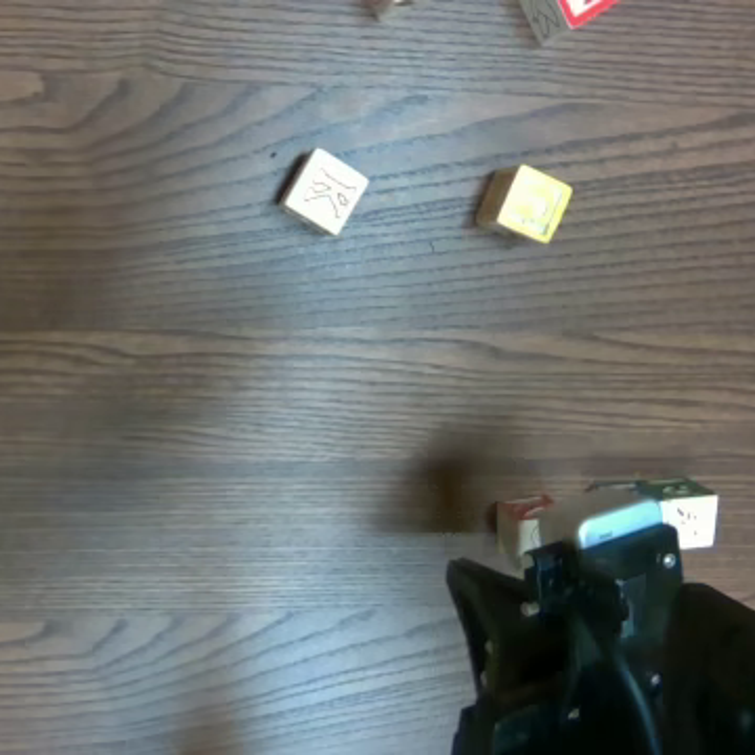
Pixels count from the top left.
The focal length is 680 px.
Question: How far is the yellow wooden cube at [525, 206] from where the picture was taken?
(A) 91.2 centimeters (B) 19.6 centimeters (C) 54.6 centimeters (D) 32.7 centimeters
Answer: (D) 32.7 centimeters

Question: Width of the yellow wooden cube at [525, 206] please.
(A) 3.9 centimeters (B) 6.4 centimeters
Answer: (A) 3.9 centimeters

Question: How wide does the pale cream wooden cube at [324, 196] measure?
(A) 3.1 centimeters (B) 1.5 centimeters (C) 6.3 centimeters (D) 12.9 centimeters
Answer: (A) 3.1 centimeters

